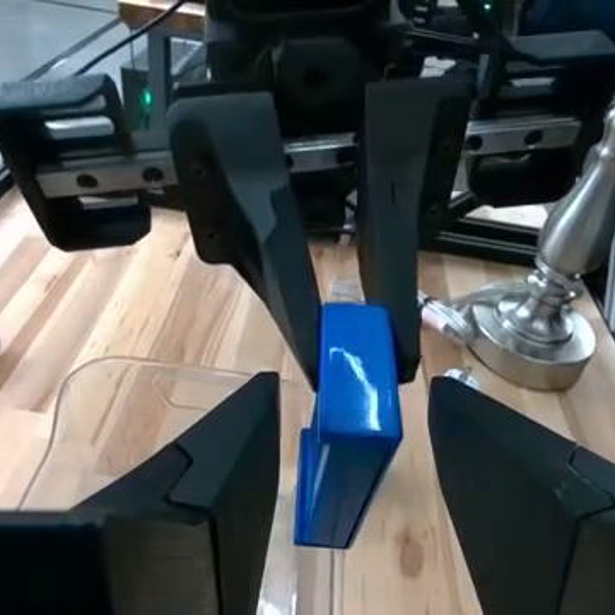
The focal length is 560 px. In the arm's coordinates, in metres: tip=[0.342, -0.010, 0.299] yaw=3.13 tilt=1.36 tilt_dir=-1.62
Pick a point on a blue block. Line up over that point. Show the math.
Blue block: pixel (349, 441)
Spot straight below the gripper: (357, 409)
Offset right in the picture ≈ -0.001 m
Offset up in the picture ≈ -0.006 m
Picture right, in the arm's axes = (cos(yaw), sin(yaw)) = (cos(3.13), sin(3.13)) = (-1.000, 0.012)
Picture up, in the arm's axes = (-sin(yaw), cos(yaw)) = (-0.012, -1.000)
Move = offset right × picture right + offset up × picture up = -0.001 × (-1.000, 0.012) + (-0.006) × (-0.012, -1.000) = (0.001, 0.006) m
New position = tip + move = (0.342, -0.010) + (0.001, 0.006) = (0.343, -0.004) m
Distance to move = √(0.001² + 0.006²) = 0.006 m
Lined up to begin with (within 0.02 m)? 0.006 < 0.02, so yes
